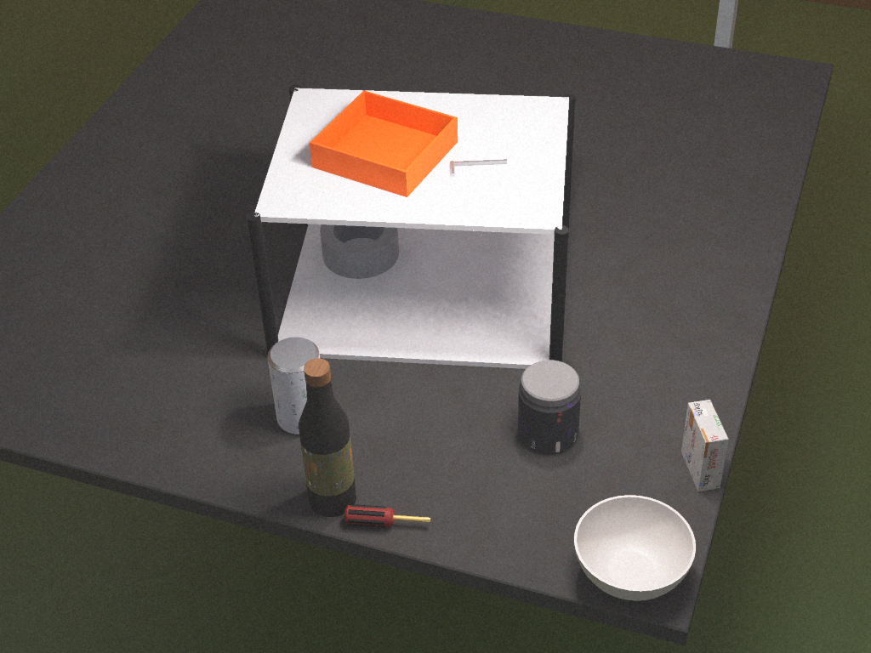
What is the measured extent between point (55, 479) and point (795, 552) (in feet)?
4.562

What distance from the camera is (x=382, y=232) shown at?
2051 mm

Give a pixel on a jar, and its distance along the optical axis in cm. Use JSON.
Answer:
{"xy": [549, 406], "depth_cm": 170.1}

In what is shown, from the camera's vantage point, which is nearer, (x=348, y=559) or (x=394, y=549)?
(x=394, y=549)

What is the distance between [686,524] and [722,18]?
1.794 metres

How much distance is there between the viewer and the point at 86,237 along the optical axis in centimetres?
211.6

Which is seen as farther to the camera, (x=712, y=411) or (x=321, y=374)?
(x=712, y=411)

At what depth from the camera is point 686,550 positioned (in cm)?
159.4

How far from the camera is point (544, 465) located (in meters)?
1.746

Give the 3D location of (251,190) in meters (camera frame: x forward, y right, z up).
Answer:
(2.194, -0.296, 0.220)

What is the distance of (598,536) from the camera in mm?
1634

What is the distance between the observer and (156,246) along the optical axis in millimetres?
2096

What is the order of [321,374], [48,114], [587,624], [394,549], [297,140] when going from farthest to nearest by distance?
[48,114], [587,624], [297,140], [394,549], [321,374]

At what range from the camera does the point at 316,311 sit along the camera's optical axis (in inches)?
77.27

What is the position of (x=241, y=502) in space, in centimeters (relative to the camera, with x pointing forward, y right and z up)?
(171.5, -24.4, -22.1)

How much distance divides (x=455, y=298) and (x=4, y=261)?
0.696m

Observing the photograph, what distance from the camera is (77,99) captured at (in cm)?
359.3

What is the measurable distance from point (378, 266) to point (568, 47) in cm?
71.6
